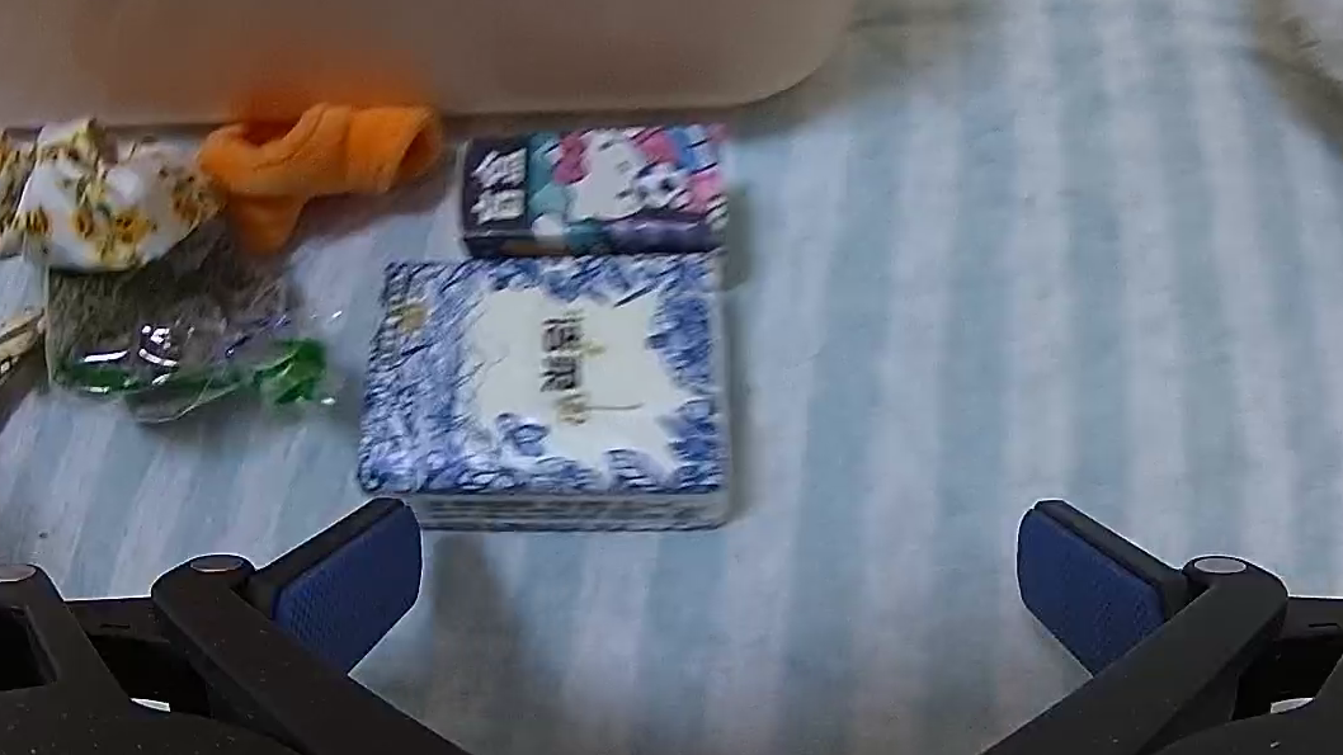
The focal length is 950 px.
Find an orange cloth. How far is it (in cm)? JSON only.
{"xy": [317, 154], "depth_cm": 18.0}
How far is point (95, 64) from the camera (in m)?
0.182
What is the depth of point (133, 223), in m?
0.146
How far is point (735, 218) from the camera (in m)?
0.200
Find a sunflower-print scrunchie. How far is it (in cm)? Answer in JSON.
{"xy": [60, 192], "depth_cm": 14.1}
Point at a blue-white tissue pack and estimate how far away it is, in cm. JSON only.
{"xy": [555, 391], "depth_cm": 15.8}
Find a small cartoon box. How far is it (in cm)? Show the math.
Pixel: (599, 188)
Endpoints: (459, 194), (725, 188)
Size in the image = √((725 − 459)² + (194 − 188)²) = 266 px
True size ≈ 5.1 cm
Distance = focal length × true size / size in the image = 950 × 5.1 / 266 = 18.2 cm
